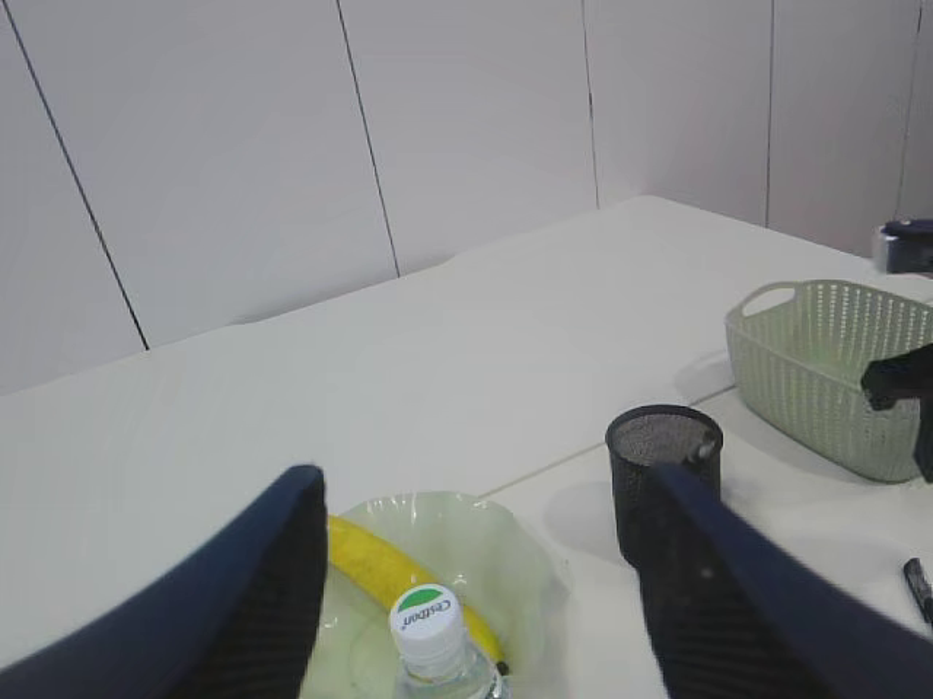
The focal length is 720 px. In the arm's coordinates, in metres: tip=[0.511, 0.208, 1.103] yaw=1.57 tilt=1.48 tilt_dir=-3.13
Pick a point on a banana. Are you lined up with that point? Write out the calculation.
Banana: at (365, 557)
Spot straight below the gripper: below the picture
Gap right in the picture ~ -0.118 m
Gap up in the picture ~ 0.308 m
Picture right, in the arm's axes = (cos(yaw), sin(yaw)) = (cos(1.57), sin(1.57)) = (0.001, 1.000)
Picture up, in the arm's axes = (-sin(yaw), cos(yaw)) = (-1.000, 0.001)
Move = gap right * picture right + gap up * picture up = -0.118 * (0.001, 1.000) + 0.308 * (-1.000, 0.001) = (-0.308, -0.118) m
Target = tip + move = (0.511, 0.208) + (-0.308, -0.118) = (0.203, 0.090) m
Length of the move = sqrt((-0.308)**2 + (-0.118)**2) = 0.330 m
Lined up (within 0.02 m)? 0.330 >= 0.02, so no
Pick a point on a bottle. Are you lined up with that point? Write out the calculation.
Bottle: at (442, 666)
Spot straight below the gripper: below the picture
Gap right in the picture ~ -0.038 m
Gap up in the picture ~ 0.122 m
Picture right, in the arm's axes = (cos(yaw), sin(yaw)) = (cos(1.57), sin(1.57)) = (0.001, 1.000)
Picture up, in the arm's axes = (-sin(yaw), cos(yaw)) = (-1.000, 0.001)
Move = gap right * picture right + gap up * picture up = -0.038 * (0.001, 1.000) + 0.122 * (-1.000, 0.001) = (-0.122, -0.038) m
Target = tip + move = (0.511, 0.208) + (-0.122, -0.038) = (0.389, 0.170) m
Length of the move = sqrt((-0.122)**2 + (-0.038)**2) = 0.128 m
Lined up (within 0.02 m)? 0.128 >= 0.02, so no
